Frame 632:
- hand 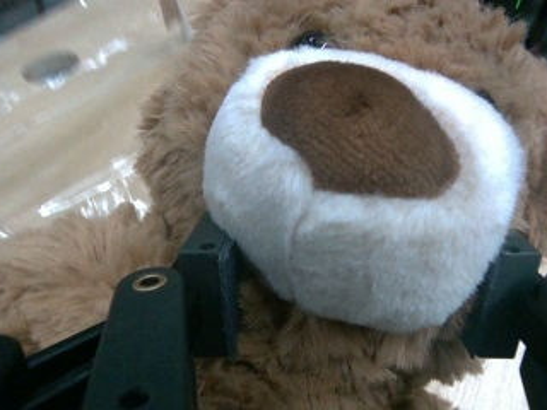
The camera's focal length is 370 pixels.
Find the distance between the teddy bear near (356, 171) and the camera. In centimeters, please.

6.9 centimetres

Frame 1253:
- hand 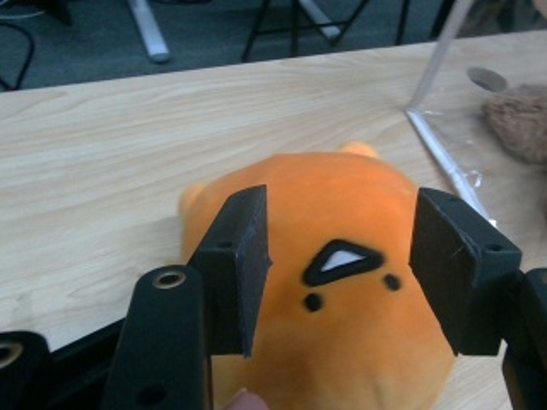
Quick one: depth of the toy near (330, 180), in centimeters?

16.8 centimetres

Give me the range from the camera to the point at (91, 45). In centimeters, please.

142.4 centimetres

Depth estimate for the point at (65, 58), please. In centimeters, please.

136.0 centimetres

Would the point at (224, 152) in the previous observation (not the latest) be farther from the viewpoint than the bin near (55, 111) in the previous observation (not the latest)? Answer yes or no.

No

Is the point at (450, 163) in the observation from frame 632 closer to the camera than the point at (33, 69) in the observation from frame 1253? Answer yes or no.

Yes

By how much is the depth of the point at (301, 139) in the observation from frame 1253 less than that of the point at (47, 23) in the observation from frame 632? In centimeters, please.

9.9 centimetres

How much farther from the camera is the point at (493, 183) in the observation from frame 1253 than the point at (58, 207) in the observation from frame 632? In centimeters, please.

4.7 centimetres

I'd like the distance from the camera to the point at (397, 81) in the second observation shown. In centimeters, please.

39.0 centimetres

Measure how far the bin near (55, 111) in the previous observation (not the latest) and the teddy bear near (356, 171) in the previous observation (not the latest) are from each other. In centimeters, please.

32.8 centimetres

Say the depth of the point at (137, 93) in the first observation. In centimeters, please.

32.9 centimetres

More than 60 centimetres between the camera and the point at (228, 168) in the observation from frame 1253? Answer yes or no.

No

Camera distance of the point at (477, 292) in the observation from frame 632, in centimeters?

7.7 centimetres

